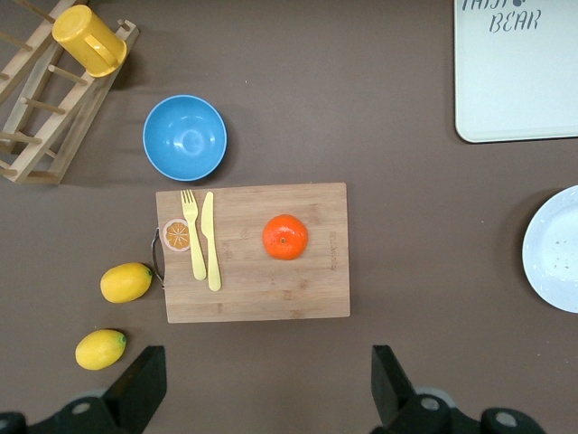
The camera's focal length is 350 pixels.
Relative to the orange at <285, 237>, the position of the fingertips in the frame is lower.
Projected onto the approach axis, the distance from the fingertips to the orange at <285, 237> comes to 39.0 cm.
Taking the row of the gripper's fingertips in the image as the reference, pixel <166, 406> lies below it.
